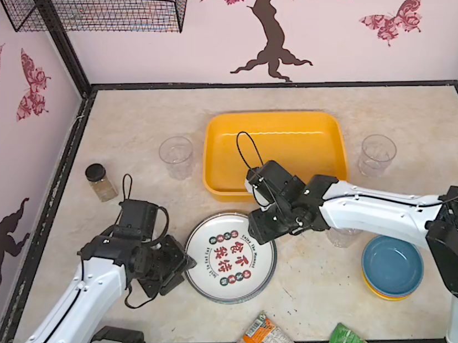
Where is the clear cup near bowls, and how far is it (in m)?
(342, 238), 0.889 m
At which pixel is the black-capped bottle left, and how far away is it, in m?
(103, 189), 0.937 m
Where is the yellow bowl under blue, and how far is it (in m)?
(386, 297), 0.787 m
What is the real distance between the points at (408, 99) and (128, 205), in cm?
87.6
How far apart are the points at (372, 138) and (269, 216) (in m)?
0.373
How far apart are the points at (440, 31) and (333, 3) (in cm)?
33.9
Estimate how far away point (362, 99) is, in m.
1.214
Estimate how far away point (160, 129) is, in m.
1.153
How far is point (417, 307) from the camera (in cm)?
83.4
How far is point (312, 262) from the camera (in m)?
0.895
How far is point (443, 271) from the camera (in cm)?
49.9
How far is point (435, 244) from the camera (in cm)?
47.5
